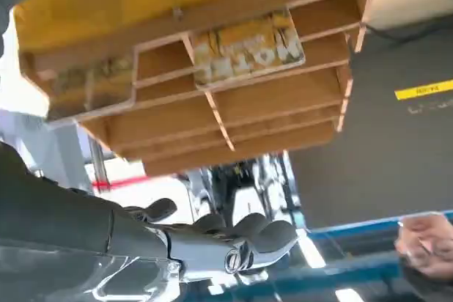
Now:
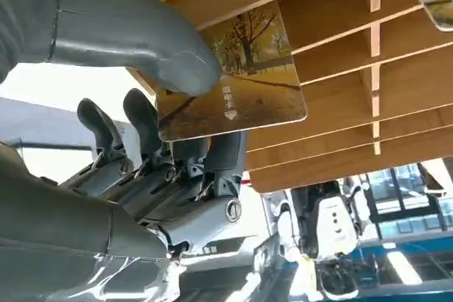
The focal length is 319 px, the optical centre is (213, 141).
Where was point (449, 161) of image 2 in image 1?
[292, 156]
